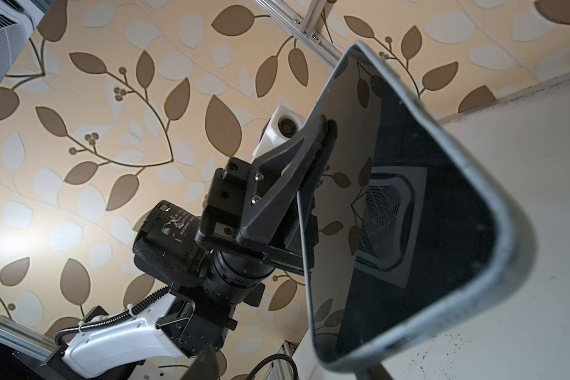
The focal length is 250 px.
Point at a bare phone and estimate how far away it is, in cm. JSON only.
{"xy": [408, 193], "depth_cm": 7.6}
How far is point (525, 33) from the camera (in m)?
0.42
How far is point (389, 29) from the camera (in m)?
0.56
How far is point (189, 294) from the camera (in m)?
0.28
